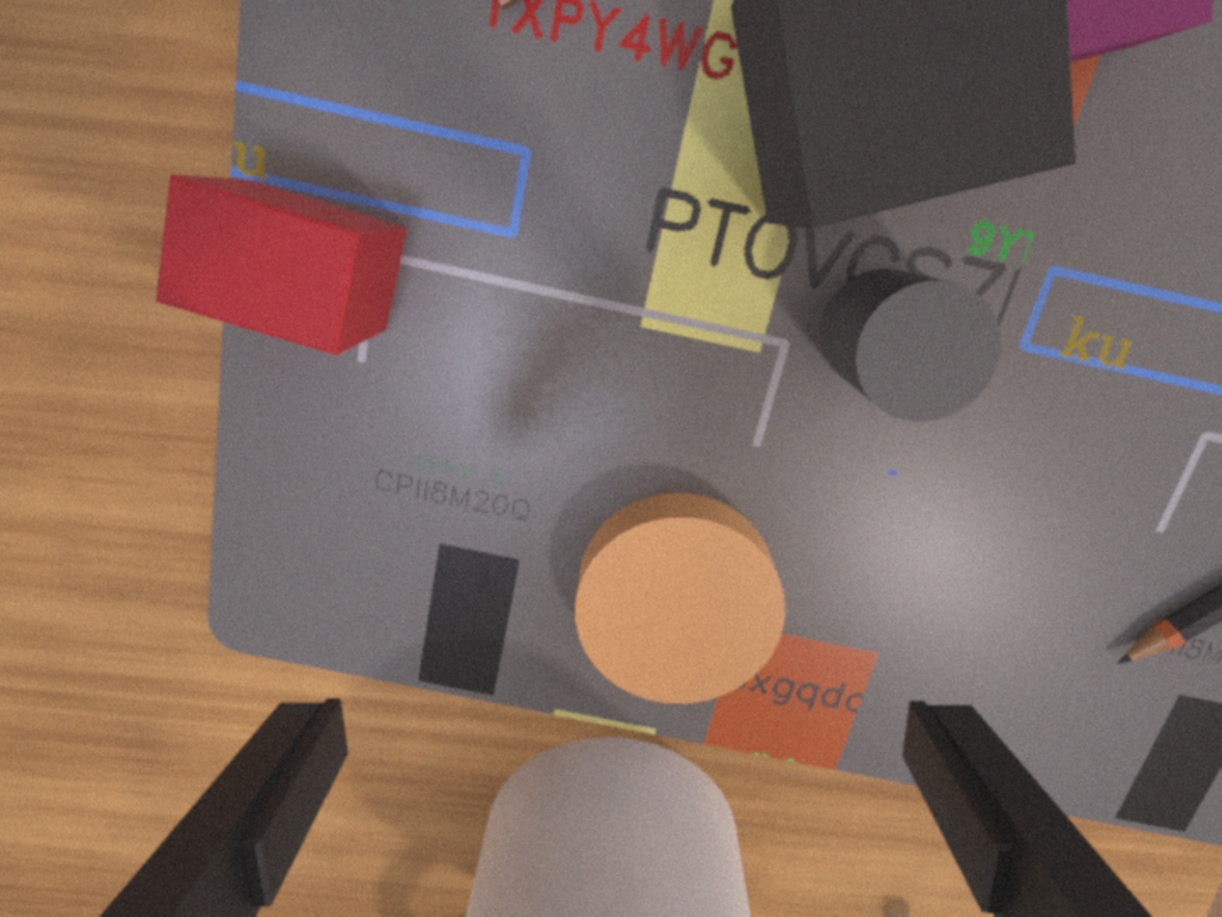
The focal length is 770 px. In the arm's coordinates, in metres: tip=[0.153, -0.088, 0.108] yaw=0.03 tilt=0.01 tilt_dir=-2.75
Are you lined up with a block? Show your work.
Block: at (277, 262)
Where the gripper would land: (628, 487)
Offset right in the image ≈ -0.074 m
Offset up in the image ≈ 0.065 m
Image right, in the arm's axes = (cos(yaw), sin(yaw)) = (cos(0.03), sin(0.03)) = (1.000, 0.030)
Image up, in the arm's axes = (-sin(yaw), cos(yaw)) = (-0.030, 1.000)
Move = offset right * image right + offset up * image up = -0.074 * (1.000, 0.030) + 0.065 * (-0.030, 1.000) = (-0.076, 0.063) m
New position = tip + move = (0.153, -0.088) + (-0.076, 0.063) = (0.077, -0.025) m
Length of the move = sqrt((-0.076)^2 + 0.063^2) = 0.099 m
Lined up (within 0.02 m)? 0.099 >= 0.02, so no
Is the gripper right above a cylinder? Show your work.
Cylinder: at (910, 342)
Where the gripper would land: (628, 487)
Offset right in the image ≈ 0.061 m
Offset up in the image ≈ 0.047 m
Image right, in the arm's axes = (cos(yaw), sin(yaw)) = (cos(0.03), sin(0.03)) = (1.000, 0.030)
Image up, in the arm's axes = (-sin(yaw), cos(yaw)) = (-0.030, 1.000)
Move = offset right * image right + offset up * image up = 0.061 * (1.000, 0.030) + 0.047 * (-0.030, 1.000) = (0.060, 0.049) m
New position = tip + move = (0.153, -0.088) + (0.060, 0.049) = (0.213, -0.039) m
Length of the move = sqrt(0.060^2 + 0.049^2) = 0.077 m
Lined up (within 0.02 m)? 0.077 >= 0.02, so no
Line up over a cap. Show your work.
Cap: at (679, 600)
Where the gripper would land: (628, 487)
Offset right in the image ≈ 0.014 m
Offset up in the image ≈ -0.025 m
Image right, in the arm's axes = (cos(yaw), sin(yaw)) = (cos(0.03), sin(0.03)) = (1.000, 0.030)
Image up, in the arm's axes = (-sin(yaw), cos(yaw)) = (-0.030, 1.000)
Move = offset right * image right + offset up * image up = 0.014 * (1.000, 0.030) + (-0.025) * (-0.030, 1.000) = (0.015, -0.025) m
New position = tip + move = (0.153, -0.088) + (0.015, -0.025) = (0.168, -0.113) m
Length of the move = sqrt(0.015^2 + (-0.025)^2) = 0.029 m
Lined up before moving (within 0.02 m)? 0.029 >= 0.02, so no
